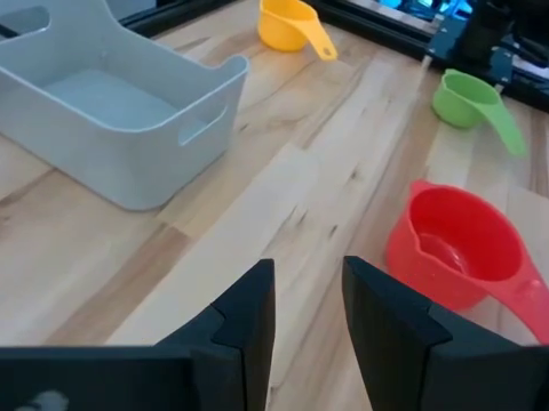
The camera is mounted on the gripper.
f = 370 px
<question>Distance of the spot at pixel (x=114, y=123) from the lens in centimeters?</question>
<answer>33.4 cm.</answer>
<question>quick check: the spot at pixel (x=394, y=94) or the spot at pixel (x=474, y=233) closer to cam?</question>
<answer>The spot at pixel (x=474, y=233).</answer>
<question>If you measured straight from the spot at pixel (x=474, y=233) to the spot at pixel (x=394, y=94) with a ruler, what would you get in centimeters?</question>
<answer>25.5 cm.</answer>
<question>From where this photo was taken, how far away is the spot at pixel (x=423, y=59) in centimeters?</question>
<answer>56.4 cm.</answer>
